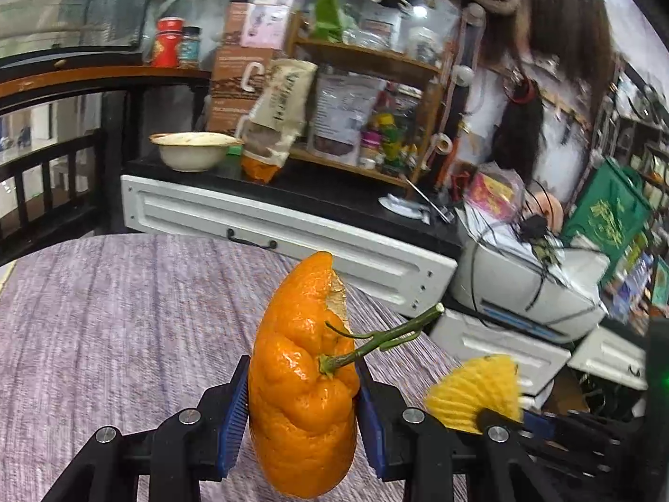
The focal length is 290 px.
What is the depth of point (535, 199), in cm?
64.2
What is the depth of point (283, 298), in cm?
11.1
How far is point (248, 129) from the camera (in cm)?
55.3
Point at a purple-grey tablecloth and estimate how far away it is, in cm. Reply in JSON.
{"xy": [88, 325], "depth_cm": 23.9}
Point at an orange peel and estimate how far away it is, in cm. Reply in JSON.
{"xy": [301, 396], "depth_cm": 8.9}
